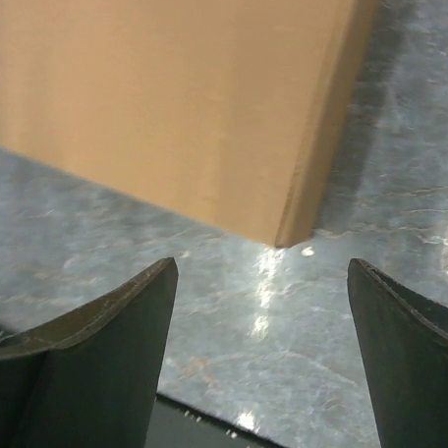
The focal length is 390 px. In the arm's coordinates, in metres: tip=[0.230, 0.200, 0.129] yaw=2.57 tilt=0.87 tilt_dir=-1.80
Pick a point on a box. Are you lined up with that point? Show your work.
Box: at (191, 94)
Where the gripper would land if it went straight down: (328, 233)
Error right in the image: about -0.065 m
Error up in the image: about 0.085 m
Image right, in the arm's axes = (cos(yaw), sin(yaw)) = (cos(2.57), sin(2.57)) = (-0.841, 0.541)
Image up, in the arm's axes = (-sin(yaw), cos(yaw)) = (-0.541, -0.841)
Move = error right * image right + error up * image up = -0.065 * (-0.841, 0.541) + 0.085 * (-0.541, -0.841) = (0.009, -0.107) m
Target = tip + move = (0.230, 0.200) + (0.009, -0.107) = (0.239, 0.093) m
Distance to move = sqrt(0.009^2 + (-0.107)^2) = 0.107 m
Lined up (within 0.02 m)? 0.107 >= 0.02, so no
